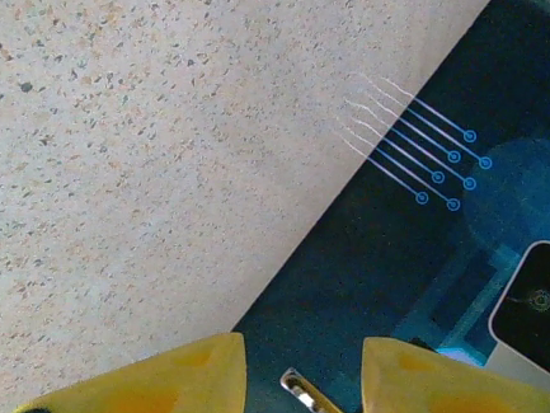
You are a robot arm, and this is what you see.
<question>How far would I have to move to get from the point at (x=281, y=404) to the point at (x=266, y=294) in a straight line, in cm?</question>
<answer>15.0 cm</answer>
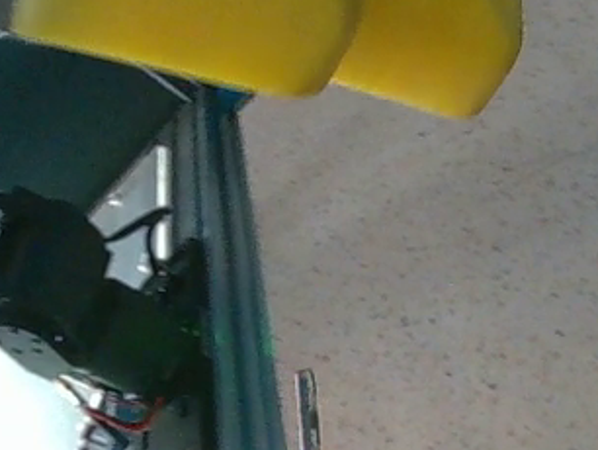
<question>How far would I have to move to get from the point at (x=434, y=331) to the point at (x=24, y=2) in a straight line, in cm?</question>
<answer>28.8 cm</answer>
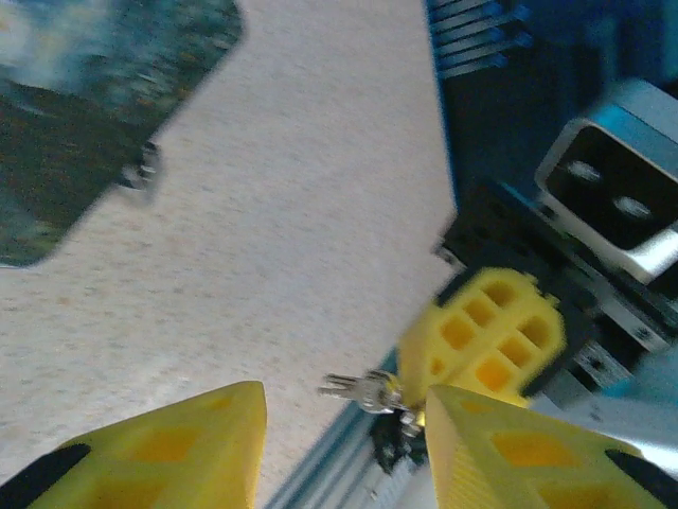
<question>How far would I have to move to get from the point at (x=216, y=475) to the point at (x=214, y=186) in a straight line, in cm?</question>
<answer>25.9 cm</answer>
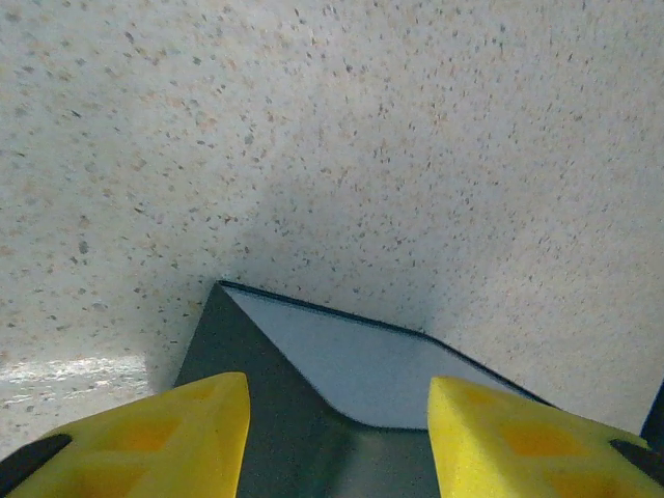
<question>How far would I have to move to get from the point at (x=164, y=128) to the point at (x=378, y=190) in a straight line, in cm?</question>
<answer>11.7 cm</answer>
